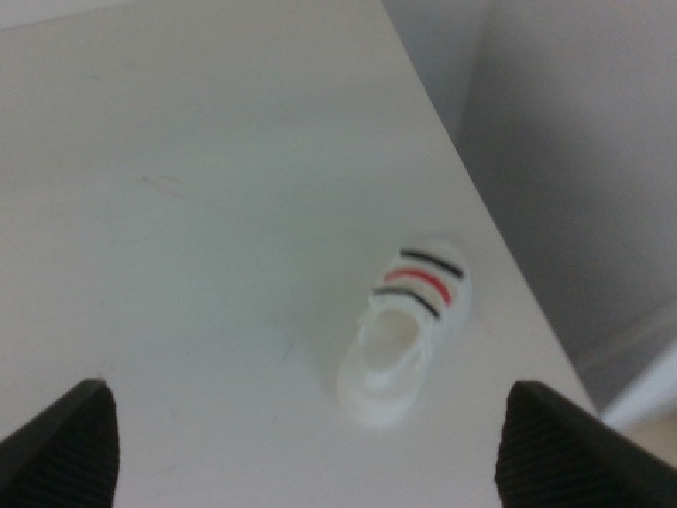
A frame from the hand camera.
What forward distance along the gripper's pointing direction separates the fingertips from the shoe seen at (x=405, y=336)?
8.6 inches or so.
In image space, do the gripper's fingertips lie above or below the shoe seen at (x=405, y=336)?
The gripper's fingertips appear below the shoe seen at (x=405, y=336) in the picture.
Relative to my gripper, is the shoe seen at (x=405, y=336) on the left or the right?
Right, no doubt.
